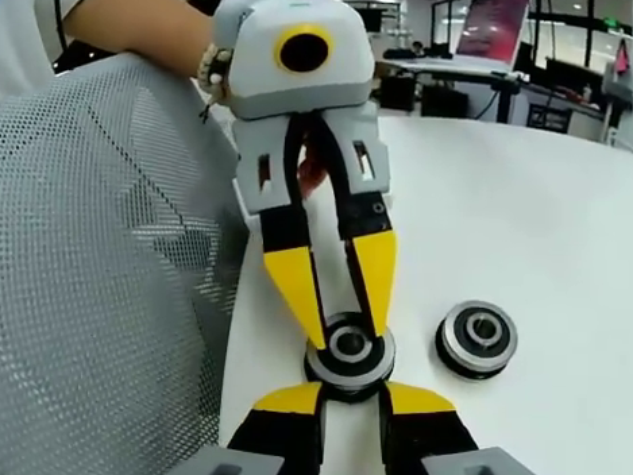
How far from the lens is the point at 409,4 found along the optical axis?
324.5 centimetres

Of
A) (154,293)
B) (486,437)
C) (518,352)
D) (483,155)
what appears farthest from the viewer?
(483,155)

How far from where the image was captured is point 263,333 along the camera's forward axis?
6.18 inches

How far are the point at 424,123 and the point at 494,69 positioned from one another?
24.1 cm

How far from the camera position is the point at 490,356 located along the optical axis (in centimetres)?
10.9

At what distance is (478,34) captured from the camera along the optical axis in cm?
50.9

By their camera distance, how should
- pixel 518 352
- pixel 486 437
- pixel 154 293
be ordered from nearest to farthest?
pixel 486 437 → pixel 518 352 → pixel 154 293

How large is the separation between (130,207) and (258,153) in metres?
0.09

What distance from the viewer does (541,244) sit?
182 millimetres

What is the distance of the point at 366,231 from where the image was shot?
0.431ft

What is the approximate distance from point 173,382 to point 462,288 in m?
0.19

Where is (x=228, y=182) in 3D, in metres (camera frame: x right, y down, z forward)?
(-0.084, -0.051, 0.260)

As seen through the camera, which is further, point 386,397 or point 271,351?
point 271,351

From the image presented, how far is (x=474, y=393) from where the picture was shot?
4.38 inches

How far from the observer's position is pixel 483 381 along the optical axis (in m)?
0.12

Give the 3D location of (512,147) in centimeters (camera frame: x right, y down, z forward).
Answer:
(29.7, -14.2, 34.9)

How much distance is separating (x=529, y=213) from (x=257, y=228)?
24.4 cm

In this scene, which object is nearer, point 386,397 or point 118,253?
point 386,397

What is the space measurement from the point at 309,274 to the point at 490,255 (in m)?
0.14

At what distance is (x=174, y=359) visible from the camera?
0.478 feet

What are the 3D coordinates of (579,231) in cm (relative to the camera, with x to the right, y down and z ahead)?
(25.1, -0.7, 18.8)

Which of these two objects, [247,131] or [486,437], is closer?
[486,437]

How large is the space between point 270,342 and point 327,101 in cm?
13.7
